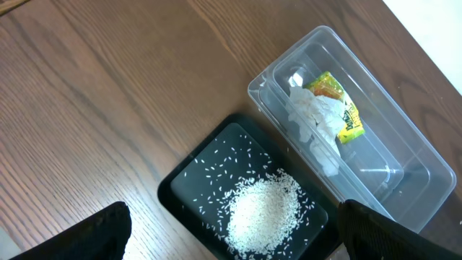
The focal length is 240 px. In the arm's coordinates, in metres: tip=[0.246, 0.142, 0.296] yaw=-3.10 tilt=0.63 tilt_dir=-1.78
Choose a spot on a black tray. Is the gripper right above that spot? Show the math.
Black tray: at (185, 187)
Spot straight below the gripper: (198, 177)
Error right in the image: about -0.022 m
Error up in the image: about -0.017 m
Image right, in the arm's axes = (cos(yaw), sin(yaw)) = (cos(-3.10), sin(-3.10)) = (-0.999, -0.042)
Image up, in the arm's axes = (-sin(yaw), cos(yaw)) = (0.042, -0.999)
Move = error right * image right + error up * image up = -0.022 * (-0.999, -0.042) + (-0.017) * (0.042, -0.999) = (0.021, 0.018) m
Goal = tip + move = (0.246, 0.142) + (0.021, 0.018) = (0.267, 0.160) m
Length of the move = sqrt(0.021^2 + 0.018^2) = 0.028 m
Lined up (within 0.02 m)? 0.028 >= 0.02, so no
